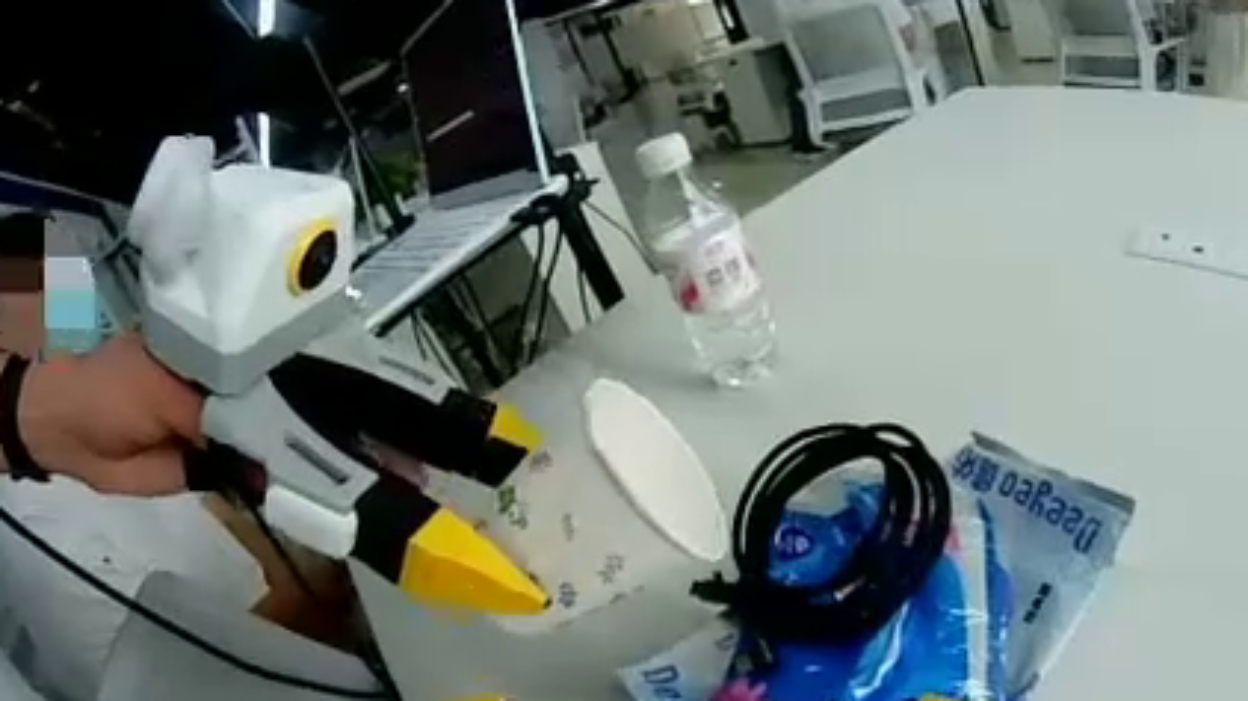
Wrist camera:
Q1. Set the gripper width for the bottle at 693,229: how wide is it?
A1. 55 millimetres

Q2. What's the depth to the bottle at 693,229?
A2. 372 millimetres

